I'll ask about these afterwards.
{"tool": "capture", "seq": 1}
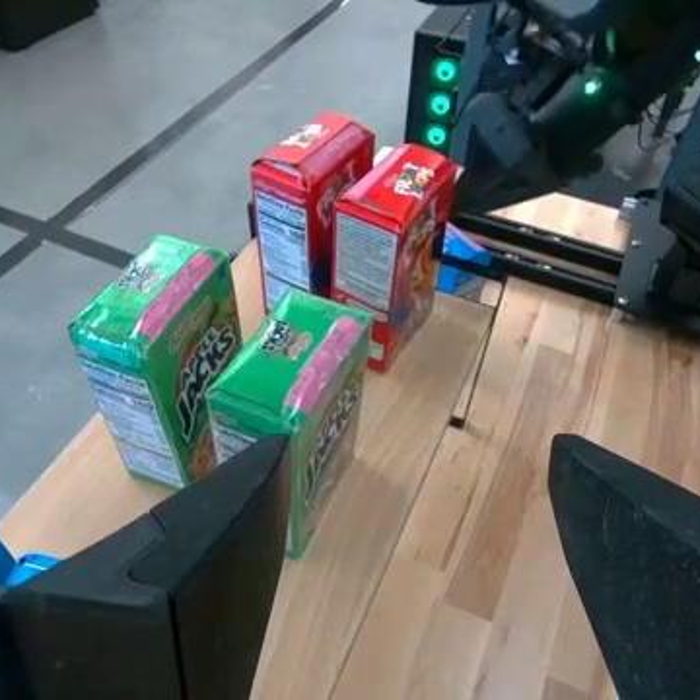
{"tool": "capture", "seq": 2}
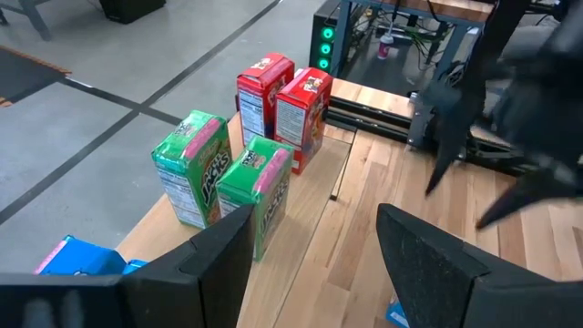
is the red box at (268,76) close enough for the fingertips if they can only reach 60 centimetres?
yes

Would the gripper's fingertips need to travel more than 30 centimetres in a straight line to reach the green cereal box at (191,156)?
no

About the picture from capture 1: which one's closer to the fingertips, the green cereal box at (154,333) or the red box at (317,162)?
the green cereal box

